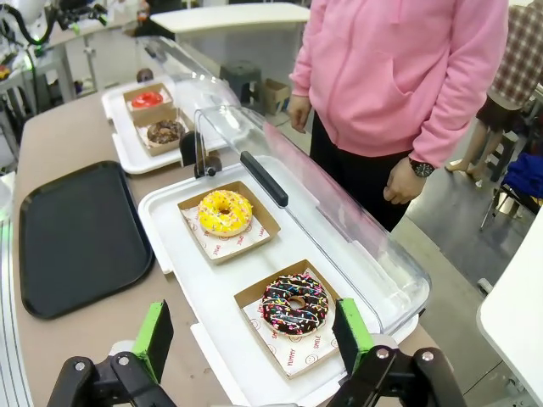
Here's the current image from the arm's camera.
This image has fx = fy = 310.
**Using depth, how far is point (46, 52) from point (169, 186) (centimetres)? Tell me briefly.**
The 3D distance between point (46, 52) and point (169, 186) comes to 214 cm.

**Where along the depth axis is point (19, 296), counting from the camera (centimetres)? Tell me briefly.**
In camera coordinates, point (19, 296) has a depth of 40 cm.

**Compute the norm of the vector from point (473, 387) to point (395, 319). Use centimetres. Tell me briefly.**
Point (473, 387) and point (395, 319) sit about 131 cm from each other.

